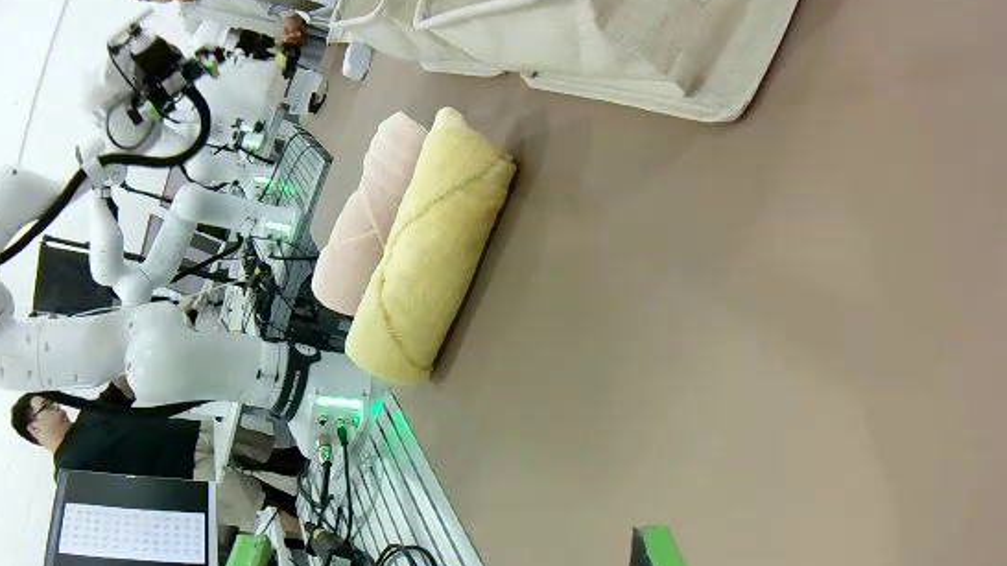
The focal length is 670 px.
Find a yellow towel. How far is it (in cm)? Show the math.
Position in the image: (454, 196)
Opposite edges: (381, 378), (479, 135)
Size in pixels = √((479 − 381)² + (378 − 135)²) = 262 px
Real size ≈ 21.6 cm
Depth = focal length × real size / size in pixels = 670 × 21.6 / 262 = 55.2 cm
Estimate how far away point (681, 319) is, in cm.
33.9
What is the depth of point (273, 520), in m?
1.32
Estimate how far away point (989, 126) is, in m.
0.20
